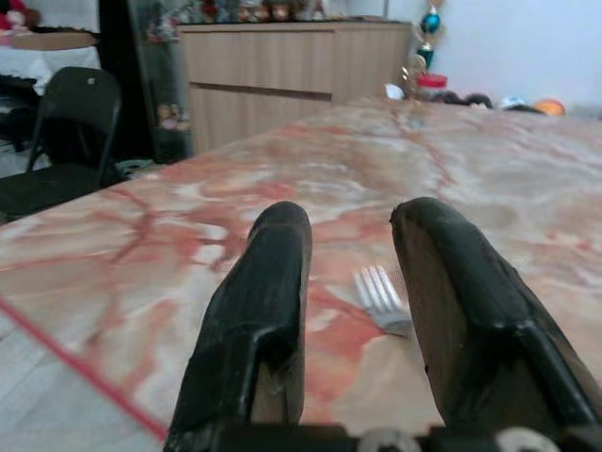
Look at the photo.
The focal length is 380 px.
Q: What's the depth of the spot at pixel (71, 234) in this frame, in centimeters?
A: around 33.0cm
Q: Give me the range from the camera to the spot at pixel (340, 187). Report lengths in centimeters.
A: around 42.5cm
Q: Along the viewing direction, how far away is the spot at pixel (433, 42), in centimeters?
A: around 133.4cm
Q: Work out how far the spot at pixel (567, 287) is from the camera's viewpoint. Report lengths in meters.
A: around 0.267m
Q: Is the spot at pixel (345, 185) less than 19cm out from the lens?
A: no
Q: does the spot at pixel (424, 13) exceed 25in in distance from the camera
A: yes
